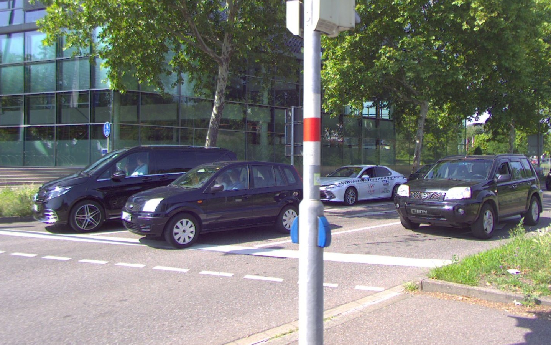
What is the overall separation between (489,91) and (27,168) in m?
32.7

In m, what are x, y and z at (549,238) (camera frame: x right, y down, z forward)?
(3.64, 0.84, 5.23)

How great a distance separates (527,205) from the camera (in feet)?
30.2

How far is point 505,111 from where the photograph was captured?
2980 cm

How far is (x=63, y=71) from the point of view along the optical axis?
153 ft

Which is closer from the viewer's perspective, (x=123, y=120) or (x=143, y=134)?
(x=123, y=120)

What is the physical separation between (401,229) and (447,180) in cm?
133

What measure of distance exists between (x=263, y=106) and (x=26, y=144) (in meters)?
25.0

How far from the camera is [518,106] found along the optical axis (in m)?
34.8

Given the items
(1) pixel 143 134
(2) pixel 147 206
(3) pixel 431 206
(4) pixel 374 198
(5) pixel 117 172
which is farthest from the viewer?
(1) pixel 143 134

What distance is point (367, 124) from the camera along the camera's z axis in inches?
1901

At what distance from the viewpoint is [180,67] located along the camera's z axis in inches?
724

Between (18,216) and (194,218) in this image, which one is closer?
(194,218)

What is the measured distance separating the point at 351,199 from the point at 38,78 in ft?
143

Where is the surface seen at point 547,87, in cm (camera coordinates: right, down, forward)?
(2038, -612, 2907)

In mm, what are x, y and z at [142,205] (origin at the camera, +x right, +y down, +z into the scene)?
(-2368, 569, 6647)

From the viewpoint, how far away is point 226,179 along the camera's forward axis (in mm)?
7936

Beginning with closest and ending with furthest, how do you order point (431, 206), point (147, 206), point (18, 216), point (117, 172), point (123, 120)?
point (147, 206), point (431, 206), point (117, 172), point (18, 216), point (123, 120)

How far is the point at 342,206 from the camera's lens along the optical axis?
11880 millimetres

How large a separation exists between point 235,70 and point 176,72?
2.85 meters

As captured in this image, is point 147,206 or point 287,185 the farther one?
point 287,185

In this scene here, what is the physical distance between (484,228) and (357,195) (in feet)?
22.3

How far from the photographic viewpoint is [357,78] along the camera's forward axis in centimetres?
2185
